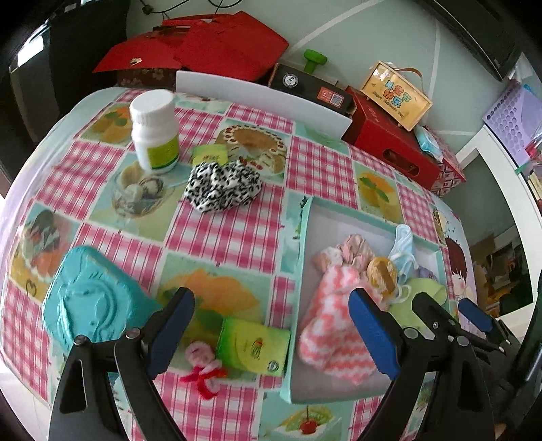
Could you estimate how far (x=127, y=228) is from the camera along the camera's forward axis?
0.19m

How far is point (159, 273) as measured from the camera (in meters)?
0.18

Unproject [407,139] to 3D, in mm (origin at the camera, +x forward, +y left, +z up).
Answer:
(473, -391, 241)

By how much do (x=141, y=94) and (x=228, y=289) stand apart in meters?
0.23

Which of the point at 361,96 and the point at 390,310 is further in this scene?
the point at 361,96

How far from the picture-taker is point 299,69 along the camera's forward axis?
548 millimetres

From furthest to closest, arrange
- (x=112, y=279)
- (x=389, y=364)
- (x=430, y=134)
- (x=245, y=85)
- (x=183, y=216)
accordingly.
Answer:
(x=430, y=134) → (x=245, y=85) → (x=183, y=216) → (x=112, y=279) → (x=389, y=364)

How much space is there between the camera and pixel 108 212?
0.636 ft

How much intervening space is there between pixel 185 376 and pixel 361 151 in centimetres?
47.2

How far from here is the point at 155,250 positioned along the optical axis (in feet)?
0.63

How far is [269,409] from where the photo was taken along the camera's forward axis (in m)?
0.14

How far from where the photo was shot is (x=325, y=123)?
41.0 centimetres

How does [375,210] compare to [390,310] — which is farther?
[375,210]

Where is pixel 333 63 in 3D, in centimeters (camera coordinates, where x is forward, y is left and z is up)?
(51.5, -20.0, 51.5)

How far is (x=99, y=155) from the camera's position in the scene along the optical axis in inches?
8.66

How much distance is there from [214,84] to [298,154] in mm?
247

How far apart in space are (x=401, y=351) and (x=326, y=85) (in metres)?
0.45

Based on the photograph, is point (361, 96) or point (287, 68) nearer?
point (287, 68)

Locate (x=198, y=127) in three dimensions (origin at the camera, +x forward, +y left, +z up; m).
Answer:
(0.296, 0.114, 0.149)

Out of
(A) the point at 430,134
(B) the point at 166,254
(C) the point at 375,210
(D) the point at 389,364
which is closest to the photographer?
(D) the point at 389,364

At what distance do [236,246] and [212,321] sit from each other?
3.27 inches

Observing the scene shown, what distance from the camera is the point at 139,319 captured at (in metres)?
0.10

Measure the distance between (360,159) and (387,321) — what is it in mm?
367
